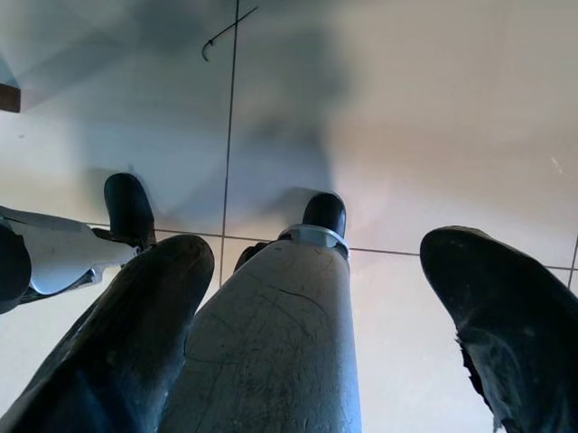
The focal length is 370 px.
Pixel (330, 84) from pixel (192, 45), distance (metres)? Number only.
0.235
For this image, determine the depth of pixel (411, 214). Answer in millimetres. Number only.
588
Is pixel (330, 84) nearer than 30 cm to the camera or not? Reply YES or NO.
NO.
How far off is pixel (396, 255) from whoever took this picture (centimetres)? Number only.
60.9
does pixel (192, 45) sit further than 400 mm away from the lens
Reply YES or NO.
YES.
